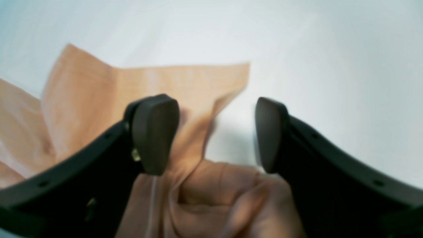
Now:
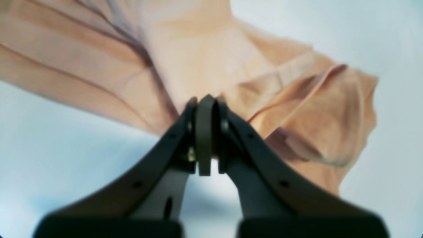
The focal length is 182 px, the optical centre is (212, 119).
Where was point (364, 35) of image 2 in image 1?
[366, 113]
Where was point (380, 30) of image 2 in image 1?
[397, 95]
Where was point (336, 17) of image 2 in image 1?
[305, 98]
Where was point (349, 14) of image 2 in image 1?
[327, 86]
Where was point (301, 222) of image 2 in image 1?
on the gripper
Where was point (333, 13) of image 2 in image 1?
[298, 93]
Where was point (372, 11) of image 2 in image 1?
[370, 68]
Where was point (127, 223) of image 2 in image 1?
on the gripper
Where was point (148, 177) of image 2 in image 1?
on the gripper
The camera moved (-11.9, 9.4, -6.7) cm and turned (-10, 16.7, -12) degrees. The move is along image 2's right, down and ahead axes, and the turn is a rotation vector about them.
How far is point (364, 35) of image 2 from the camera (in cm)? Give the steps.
In image 1: (366, 113)
Lens distortion: small
Corrected for the turn = (366, 113) rotated by (10, -16.7, 12) degrees = (293, 107)
Shift in y = 107 - 35 = 72 px
Pixels from centre = 107 - 119 = -12 px
Depth = (focal length · move down - pixels from centre · move ahead) / shift = (182 · 9.4 - (-12) · (-6.7)) / 72 = (1710.8 - 80.4) / 72 = 1630.4 / 72 = 22.6 cm
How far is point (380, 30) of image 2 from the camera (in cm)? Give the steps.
In image 1: (397, 95)
Lens distortion: small
Corrected for the turn = (397, 95) rotated by (10, -16.7, 12) degrees = (318, 98)
Shift in y = 98 - 30 = 68 px
Pixels from centre = 98 - 119 = -21 px
Depth = (focal length · move down - pixels from centre · move ahead) / shift = (182 · 9.4 - (-21) · (-6.7)) / 68 = (1710.8 - 140.7) / 68 = 1570.1 / 68 = 23.1 cm
